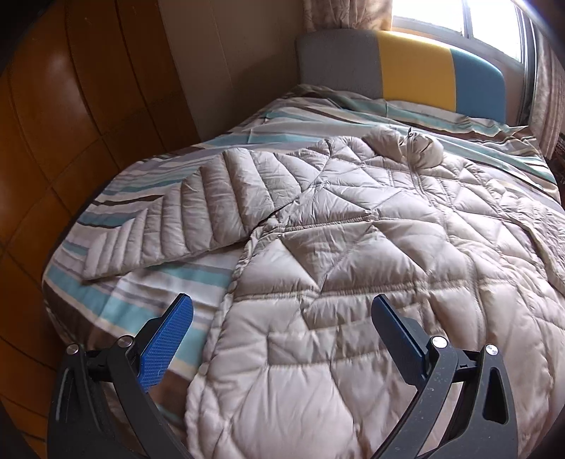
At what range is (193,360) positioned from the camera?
0.187 m

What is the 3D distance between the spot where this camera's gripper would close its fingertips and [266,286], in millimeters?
74

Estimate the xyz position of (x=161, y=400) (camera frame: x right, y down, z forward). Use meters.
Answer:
(-0.131, 0.179, 0.156)

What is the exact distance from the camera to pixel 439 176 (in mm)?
308

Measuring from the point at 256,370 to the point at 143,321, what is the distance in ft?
0.590

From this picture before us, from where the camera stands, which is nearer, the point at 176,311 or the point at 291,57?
the point at 176,311

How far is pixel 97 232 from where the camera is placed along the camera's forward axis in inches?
15.58

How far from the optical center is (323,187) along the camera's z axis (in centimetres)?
28.9

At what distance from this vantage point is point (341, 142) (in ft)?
1.209

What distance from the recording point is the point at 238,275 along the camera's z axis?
229 millimetres

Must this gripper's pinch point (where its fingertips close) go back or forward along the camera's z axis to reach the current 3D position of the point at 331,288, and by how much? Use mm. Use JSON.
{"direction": "forward", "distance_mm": 52}

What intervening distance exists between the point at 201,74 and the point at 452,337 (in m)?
1.758

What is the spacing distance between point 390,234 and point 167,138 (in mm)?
1581

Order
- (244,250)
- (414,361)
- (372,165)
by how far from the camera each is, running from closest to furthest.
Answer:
(414,361) < (244,250) < (372,165)

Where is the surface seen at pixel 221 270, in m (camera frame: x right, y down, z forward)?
(-0.077, 0.045, 0.265)

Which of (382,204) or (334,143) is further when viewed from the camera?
(334,143)

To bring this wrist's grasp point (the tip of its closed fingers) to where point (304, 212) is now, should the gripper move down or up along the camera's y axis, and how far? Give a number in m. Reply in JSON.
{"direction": "up", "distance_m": 0.061}

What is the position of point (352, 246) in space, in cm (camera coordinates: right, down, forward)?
(6.6, 1.1, 19.8)

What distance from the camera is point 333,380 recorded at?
135 millimetres

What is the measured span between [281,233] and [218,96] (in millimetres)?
1509

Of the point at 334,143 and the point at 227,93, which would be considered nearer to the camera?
the point at 334,143

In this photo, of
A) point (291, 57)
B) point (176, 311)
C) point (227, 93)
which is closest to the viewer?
point (176, 311)

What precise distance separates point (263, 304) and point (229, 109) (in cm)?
155.4

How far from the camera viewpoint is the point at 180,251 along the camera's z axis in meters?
0.284

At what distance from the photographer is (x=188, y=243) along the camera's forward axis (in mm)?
287

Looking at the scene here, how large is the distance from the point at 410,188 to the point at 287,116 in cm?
52.7

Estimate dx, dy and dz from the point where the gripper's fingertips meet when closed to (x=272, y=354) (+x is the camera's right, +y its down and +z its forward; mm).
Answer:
(-8, 61, 26)
